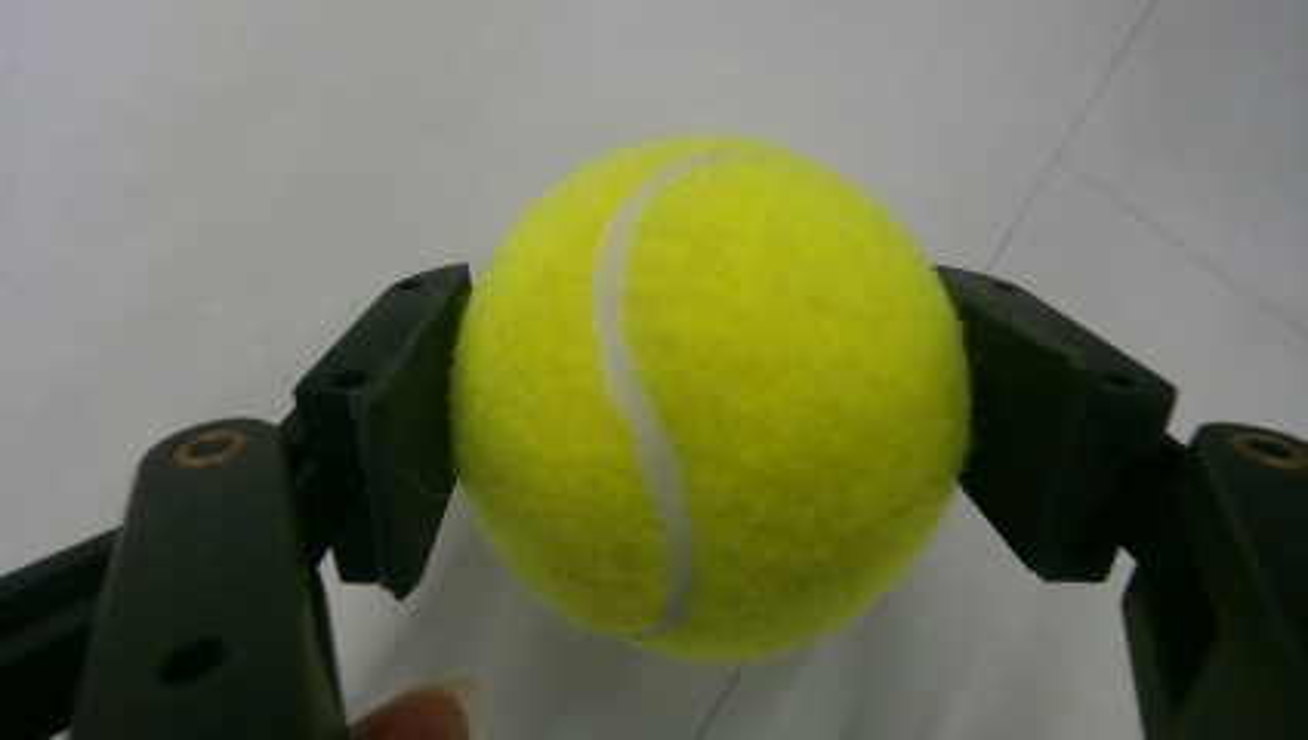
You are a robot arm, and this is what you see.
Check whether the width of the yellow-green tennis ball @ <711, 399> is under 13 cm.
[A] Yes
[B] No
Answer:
[A] Yes
